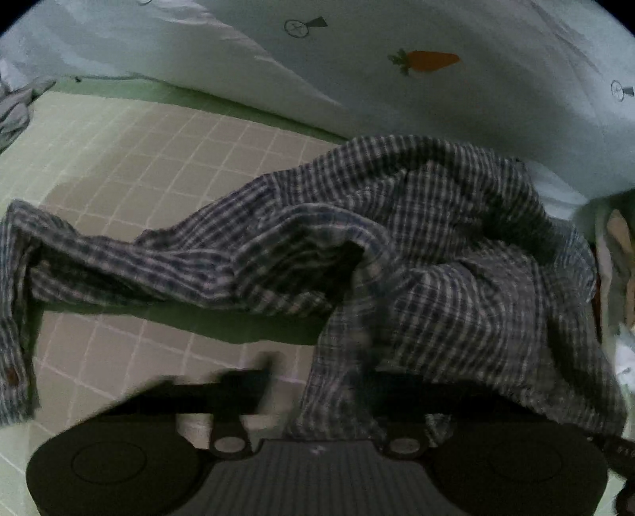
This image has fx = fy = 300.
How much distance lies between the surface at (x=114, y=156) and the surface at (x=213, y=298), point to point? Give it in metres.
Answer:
0.230
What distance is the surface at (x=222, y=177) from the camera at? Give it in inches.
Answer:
10.4
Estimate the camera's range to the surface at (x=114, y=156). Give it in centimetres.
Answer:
24.6
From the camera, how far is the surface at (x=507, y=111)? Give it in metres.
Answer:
0.242
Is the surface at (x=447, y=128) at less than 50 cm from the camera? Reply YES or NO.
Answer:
YES
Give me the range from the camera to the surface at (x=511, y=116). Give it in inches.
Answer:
9.7
